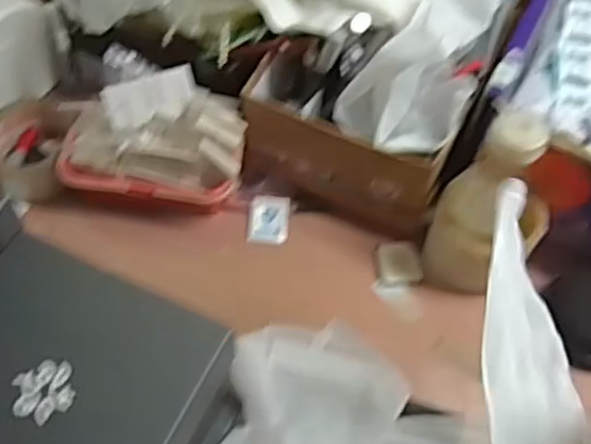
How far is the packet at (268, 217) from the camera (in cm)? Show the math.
Endpoints: (269, 195), (269, 245)
True span ≈ 4.9 cm
Span in pixels = 245 − 195 = 50 px
Focal length ≈ 710 px
Depth = focal length × true span ÷ span in pixels = 710 × 4.9 ÷ 50 = 69.6 cm
